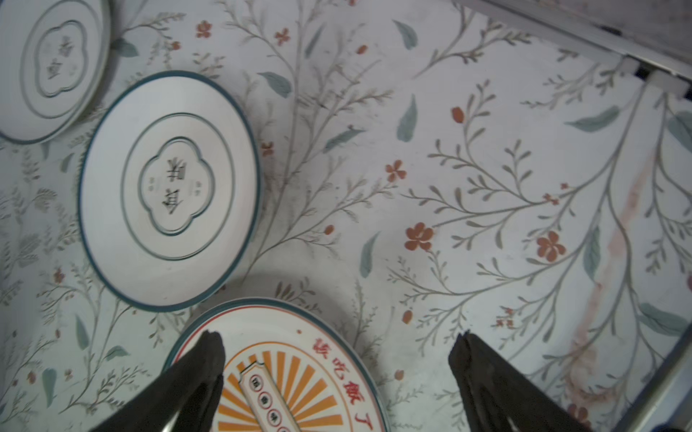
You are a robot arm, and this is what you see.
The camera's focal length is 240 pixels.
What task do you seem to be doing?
I seem to be reaching for one of the round plates or coasters on the table.
How far is it, along the gripper's heading, from the fingertips to the sunburst plate @ (318, 373)?
4.2 centimeters
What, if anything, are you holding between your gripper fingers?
Nothing
State the up/down offset of the sunburst plate @ (318, 373) from the gripper's pointing line in the end effector's frame.
down by 8.6 centimeters
Is the sunburst plate @ (318, 373) found on the right side of the jaws from the camera's view?
no
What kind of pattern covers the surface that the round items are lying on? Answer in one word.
Floral
